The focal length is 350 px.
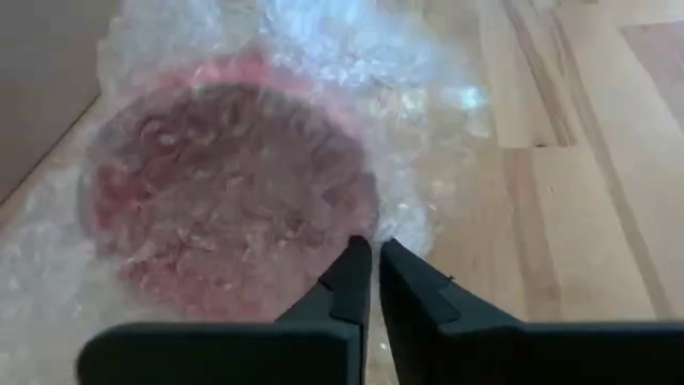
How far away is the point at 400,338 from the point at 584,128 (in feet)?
0.570

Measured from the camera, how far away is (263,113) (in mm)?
107

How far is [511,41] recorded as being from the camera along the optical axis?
0.251 meters

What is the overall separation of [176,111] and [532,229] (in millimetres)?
151

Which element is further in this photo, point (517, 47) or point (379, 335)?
point (517, 47)

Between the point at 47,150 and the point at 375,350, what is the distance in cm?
28.6

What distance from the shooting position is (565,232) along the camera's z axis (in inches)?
5.99

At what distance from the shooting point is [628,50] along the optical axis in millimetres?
221

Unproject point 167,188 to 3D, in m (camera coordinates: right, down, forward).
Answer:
(-0.058, -0.003, 0.112)

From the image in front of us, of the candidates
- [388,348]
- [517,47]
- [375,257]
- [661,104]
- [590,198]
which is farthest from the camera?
[517,47]

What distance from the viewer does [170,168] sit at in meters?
0.111

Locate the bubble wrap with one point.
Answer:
(387,218)

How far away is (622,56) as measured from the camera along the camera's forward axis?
0.719 ft

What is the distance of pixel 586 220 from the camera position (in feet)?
0.506

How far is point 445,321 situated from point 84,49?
14.21 inches

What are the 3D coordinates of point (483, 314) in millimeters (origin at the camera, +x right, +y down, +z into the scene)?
(25, 21, 61)

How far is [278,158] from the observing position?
10.9cm

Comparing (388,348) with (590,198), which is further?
(590,198)
